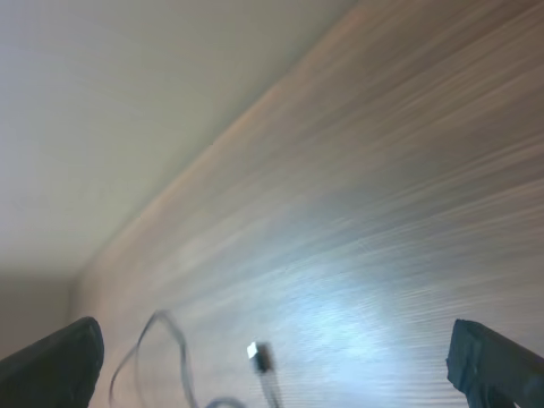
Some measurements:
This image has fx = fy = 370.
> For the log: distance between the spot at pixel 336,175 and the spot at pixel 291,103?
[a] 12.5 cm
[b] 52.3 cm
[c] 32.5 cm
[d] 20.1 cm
[a]
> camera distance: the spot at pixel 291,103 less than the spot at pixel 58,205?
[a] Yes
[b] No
[a]
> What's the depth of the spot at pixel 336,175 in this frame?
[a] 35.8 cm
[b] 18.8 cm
[a]
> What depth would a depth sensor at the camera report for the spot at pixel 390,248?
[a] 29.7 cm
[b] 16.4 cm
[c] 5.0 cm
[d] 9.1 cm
[a]
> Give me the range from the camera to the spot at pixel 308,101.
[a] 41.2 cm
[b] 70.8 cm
[a]
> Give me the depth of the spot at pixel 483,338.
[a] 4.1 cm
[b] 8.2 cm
[b]
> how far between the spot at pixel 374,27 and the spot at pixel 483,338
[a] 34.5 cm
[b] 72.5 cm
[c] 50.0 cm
[a]
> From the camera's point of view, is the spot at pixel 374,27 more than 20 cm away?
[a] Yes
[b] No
[a]
